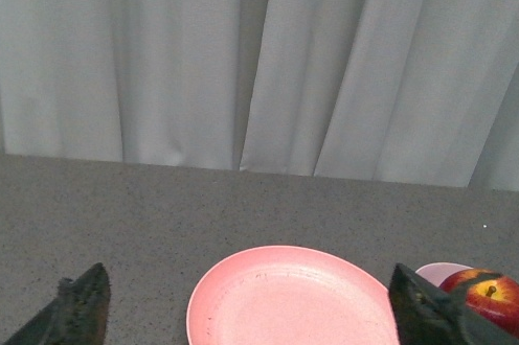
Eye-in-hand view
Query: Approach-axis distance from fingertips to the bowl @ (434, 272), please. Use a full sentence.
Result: For the fingertips to be even with the bowl, the arm must advance 0.284 m.
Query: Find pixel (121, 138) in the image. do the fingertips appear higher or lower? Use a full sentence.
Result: In the image, the fingertips appear lower than pixel (121, 138).
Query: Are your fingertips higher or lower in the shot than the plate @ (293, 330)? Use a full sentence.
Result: In the shot, the fingertips appear higher than the plate @ (293, 330).
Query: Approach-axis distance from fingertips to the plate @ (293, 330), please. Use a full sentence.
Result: For the fingertips to be even with the plate @ (293, 330), the arm must advance 0.223 m.
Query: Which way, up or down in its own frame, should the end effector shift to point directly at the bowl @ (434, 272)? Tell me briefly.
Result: Go down.
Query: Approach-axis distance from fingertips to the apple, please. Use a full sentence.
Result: For the fingertips to be even with the apple, the arm must advance 0.215 m.
